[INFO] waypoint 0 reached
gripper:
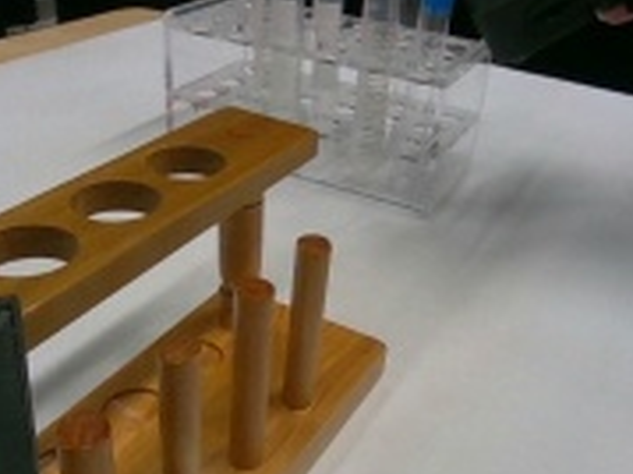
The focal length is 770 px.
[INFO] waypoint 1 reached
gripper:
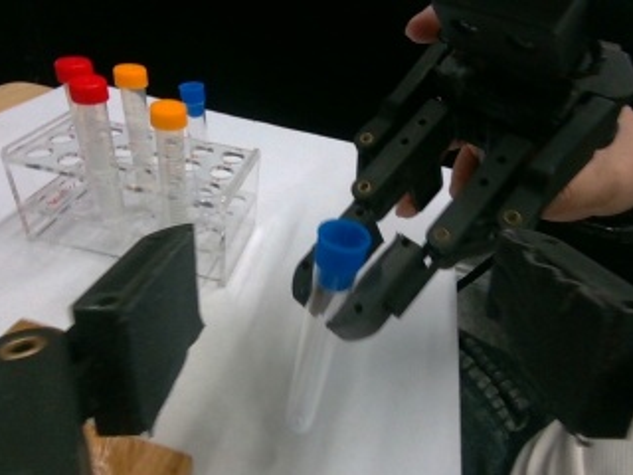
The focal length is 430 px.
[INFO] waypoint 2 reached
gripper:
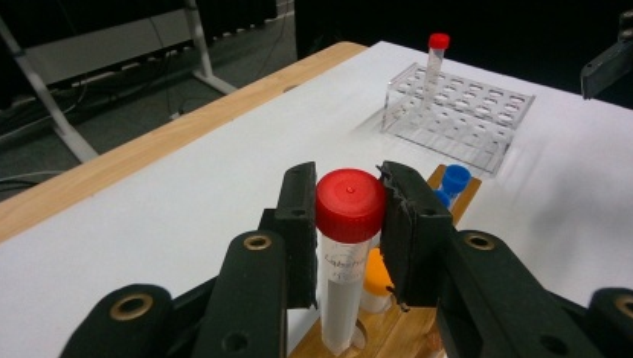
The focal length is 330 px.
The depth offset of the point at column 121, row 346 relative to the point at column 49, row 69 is -52.6 inches.
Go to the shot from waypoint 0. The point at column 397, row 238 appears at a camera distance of 14.4 inches.
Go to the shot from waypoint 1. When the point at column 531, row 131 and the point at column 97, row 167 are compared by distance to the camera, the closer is the point at column 531, row 131.
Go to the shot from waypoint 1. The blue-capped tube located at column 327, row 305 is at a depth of 5.7 inches.
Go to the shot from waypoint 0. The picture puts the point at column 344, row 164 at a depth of 15.9 inches.
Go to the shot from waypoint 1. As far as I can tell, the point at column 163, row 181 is 10.7 inches from the camera.
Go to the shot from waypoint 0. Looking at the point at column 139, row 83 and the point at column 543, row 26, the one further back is the point at column 139, row 83.
